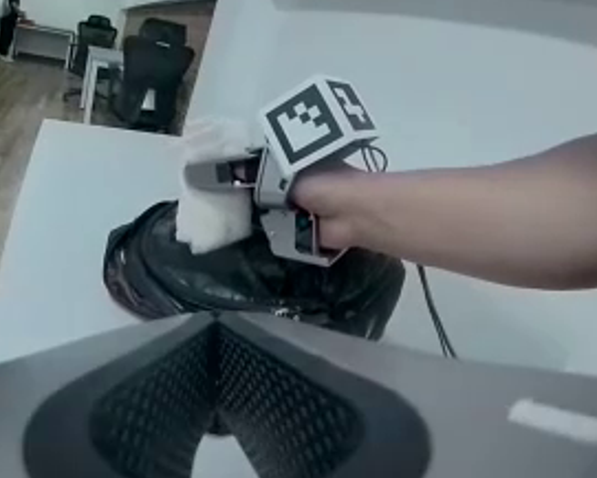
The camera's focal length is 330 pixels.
Measure the straight-line distance from the backpack at 179,269 to the cloth at 214,223. Roughly is fine. Tell me briefly. Answer: roughly 7 centimeters
The surface at 150,87 from the surface at 313,278, distance? Roughly is fine. Tell me briefly. Answer: Around 221 centimeters.
Tell me the distance from the viewpoint to the cloth at 214,223. Roughly is fine. Tell me briefly. Answer: About 36 centimeters.
Distance of the surface at 100,278 from the lens? Roughly is fine. Tell me briefly. Answer: Roughly 35 centimeters.
what is distance of the backpack at 179,269 to the camera
Roughly is fine. Tell me briefly. Answer: 36 centimeters or so.
I'd like the distance from the camera to the surface at 133,47. Roughly is fine. Tell me briefly. Answer: It's about 178 centimeters away.
How far off is the surface at 313,278 from whoever took this picture? Roughly is fine. Tell me briefly. Answer: 39 centimeters from the camera.
Please give distance of the surface at 100,278 from the surface at 133,47. Roughly is fine. Tell me briefly. Answer: They're about 212 centimeters apart.
